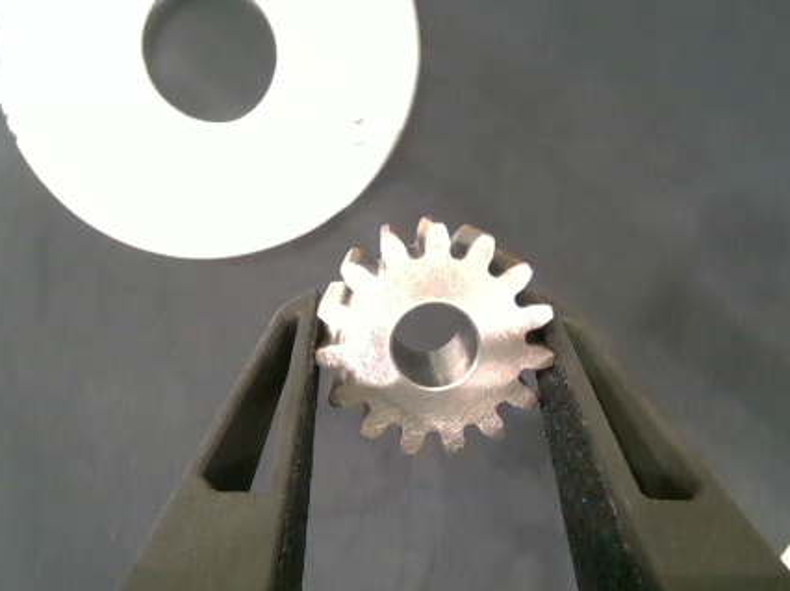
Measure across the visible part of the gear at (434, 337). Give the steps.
Real size ≈ 3.7 cm
Edges: (434, 223), (434, 430)
Size in the image = 430 − 223 = 207 px
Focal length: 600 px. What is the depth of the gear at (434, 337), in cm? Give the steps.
Depth = focal length × real size / size in the image = 600 × 3.7 / 207 = 10.7 cm
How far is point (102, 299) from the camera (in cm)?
21.0
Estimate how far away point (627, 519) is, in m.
0.073
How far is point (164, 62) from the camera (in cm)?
20.4
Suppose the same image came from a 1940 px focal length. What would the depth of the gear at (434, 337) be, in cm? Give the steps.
Depth = focal length × real size / size in the image = 1940 × 3.7 / 207 = 34.7 cm
